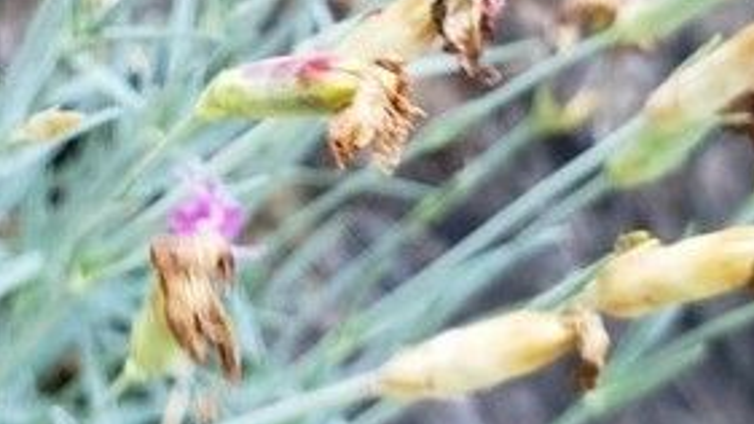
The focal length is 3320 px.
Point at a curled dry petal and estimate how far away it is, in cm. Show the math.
Position in the image: (197, 296)
Edges: (181, 234), (226, 377)
Size in the image = √((226 - 181)² + (377 - 234)²) = 150 px
Actual size ≈ 1.4 cm
Depth = focal length · actual size / size in the image = 3320 · 1.4 / 150 = 31.0 cm
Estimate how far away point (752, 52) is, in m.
0.328
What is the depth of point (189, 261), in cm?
30.1
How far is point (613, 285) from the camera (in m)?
0.320
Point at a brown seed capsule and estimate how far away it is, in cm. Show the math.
Position in the image: (497, 355)
Edges: (379, 379), (607, 334)
Size in the image = √((607 - 379)² + (379 - 334)²) = 232 px
Actual size ≈ 2.2 cm
Depth = focal length · actual size / size in the image = 3320 · 2.2 / 232 = 31.5 cm
